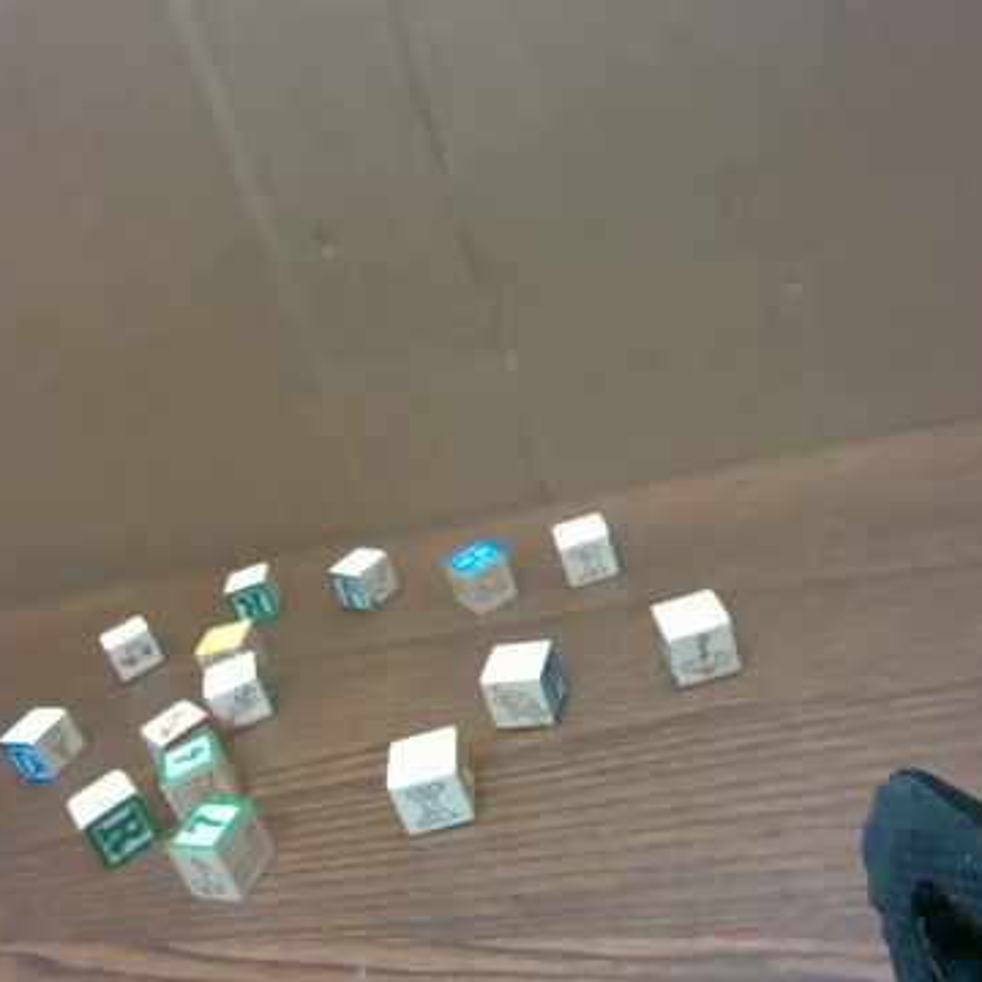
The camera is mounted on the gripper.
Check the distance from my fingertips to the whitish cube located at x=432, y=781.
284 mm

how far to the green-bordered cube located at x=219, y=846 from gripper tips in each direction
left 96 mm; down 220 mm; forward 202 mm

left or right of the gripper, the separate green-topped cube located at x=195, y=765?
left

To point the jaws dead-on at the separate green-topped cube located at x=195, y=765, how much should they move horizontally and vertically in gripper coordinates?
left 124 mm; down 232 mm

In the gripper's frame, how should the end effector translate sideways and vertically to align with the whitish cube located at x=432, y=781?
left 7 mm; down 191 mm

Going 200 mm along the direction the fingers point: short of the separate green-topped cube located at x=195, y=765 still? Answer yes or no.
yes

